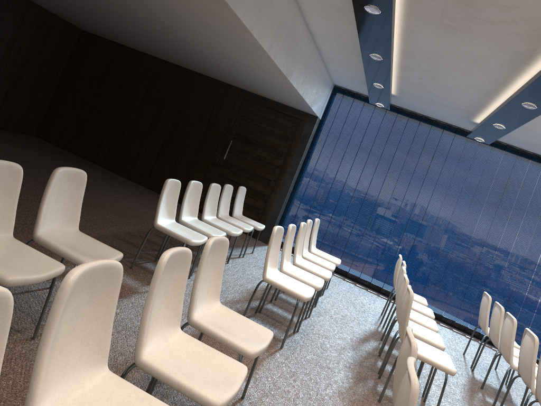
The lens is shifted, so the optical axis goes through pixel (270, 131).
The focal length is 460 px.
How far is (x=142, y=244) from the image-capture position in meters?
4.40

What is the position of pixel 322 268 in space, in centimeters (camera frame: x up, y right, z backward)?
(-164, 62, -553)

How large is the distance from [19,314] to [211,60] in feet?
15.0

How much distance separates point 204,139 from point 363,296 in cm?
397

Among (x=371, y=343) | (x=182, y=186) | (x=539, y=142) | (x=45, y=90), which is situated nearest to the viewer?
(x=371, y=343)

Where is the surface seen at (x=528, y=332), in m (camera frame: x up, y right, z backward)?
(-1.87, 2.40, -4.31)

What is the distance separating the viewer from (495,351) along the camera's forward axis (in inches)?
281

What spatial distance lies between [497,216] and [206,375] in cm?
683

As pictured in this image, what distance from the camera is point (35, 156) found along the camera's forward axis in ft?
25.4

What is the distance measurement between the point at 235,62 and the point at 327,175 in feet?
10.4

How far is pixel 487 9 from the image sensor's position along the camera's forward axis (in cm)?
357

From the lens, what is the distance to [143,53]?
9.42 meters

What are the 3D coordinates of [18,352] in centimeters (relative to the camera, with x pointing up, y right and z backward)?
(-119, -135, -248)

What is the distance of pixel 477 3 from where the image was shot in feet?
11.6

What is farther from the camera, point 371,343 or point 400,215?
point 400,215

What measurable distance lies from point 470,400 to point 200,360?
3.62 meters

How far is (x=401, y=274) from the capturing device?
200 inches

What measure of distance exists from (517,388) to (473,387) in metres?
1.11

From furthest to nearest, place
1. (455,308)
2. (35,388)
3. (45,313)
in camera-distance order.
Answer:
1. (455,308)
2. (45,313)
3. (35,388)

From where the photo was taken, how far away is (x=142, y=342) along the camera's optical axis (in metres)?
2.01

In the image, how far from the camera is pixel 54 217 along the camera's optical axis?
3.12m

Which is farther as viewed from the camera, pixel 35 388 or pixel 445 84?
pixel 445 84

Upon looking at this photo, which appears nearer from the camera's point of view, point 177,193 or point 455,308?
point 177,193
